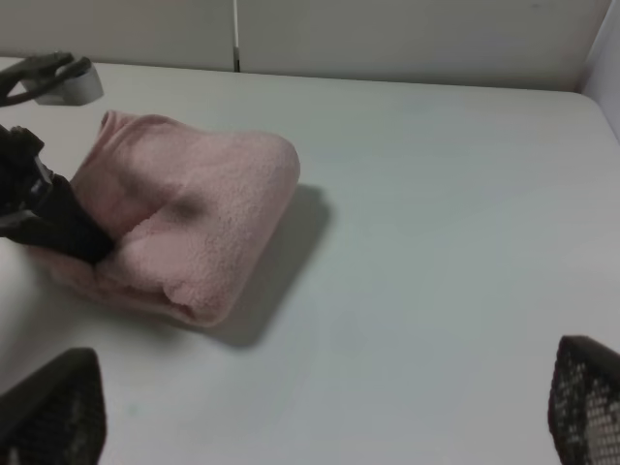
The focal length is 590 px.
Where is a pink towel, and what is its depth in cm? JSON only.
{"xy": [190, 201], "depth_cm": 43.5}
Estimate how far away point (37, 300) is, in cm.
43.4
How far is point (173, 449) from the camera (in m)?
0.368
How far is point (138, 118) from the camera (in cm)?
47.6
